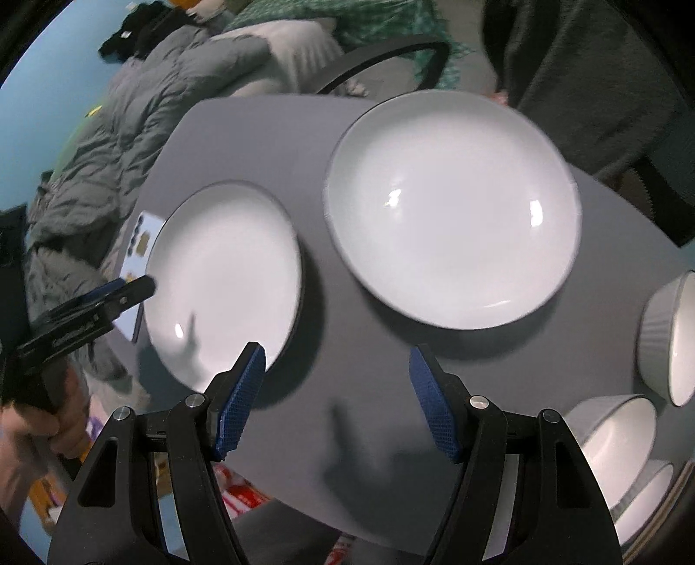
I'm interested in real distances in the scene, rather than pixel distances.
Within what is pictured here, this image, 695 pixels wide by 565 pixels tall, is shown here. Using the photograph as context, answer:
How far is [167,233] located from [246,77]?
62.9 centimetres

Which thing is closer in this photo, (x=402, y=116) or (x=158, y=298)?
(x=402, y=116)

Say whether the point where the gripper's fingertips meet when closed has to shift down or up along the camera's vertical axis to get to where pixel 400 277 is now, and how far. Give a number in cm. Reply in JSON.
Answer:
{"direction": "up", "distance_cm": 4.2}

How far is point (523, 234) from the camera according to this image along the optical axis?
134 millimetres

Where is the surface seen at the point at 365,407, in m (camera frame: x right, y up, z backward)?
(0.017, -0.083, -0.170)

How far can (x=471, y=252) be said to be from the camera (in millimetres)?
150

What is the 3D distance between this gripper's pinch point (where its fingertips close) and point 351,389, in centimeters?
5.6

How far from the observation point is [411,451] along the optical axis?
15.8 cm

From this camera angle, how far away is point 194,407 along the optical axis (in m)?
0.069

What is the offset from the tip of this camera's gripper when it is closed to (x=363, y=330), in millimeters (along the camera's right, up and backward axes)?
(14, 7, -47)

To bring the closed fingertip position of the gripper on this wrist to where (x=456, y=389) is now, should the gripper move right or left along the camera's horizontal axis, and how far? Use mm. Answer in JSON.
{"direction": "right", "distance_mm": 38}

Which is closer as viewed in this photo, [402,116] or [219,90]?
[402,116]

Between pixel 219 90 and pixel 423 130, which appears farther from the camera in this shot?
pixel 219 90

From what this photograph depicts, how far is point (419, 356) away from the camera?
0.104m

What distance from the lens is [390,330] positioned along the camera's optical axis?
0.562 feet

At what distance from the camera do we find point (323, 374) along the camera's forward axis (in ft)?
0.589

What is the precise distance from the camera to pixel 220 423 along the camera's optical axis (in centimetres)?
6.6

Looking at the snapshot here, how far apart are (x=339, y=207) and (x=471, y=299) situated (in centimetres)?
9.4

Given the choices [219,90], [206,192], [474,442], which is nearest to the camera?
[474,442]

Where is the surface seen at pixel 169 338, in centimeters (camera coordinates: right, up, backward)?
(-15.0, -4.5, -19.8)

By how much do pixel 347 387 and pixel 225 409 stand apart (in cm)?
11.7

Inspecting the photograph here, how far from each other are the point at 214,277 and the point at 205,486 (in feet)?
0.615

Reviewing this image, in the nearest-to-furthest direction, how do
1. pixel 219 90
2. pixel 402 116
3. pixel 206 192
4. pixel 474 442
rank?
pixel 474 442 → pixel 402 116 → pixel 206 192 → pixel 219 90

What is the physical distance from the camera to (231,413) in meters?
0.072

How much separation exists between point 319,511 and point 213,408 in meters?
0.184

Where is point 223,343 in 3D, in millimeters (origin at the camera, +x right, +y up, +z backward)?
(-94, -46, -198)

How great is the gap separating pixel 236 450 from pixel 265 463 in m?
0.030
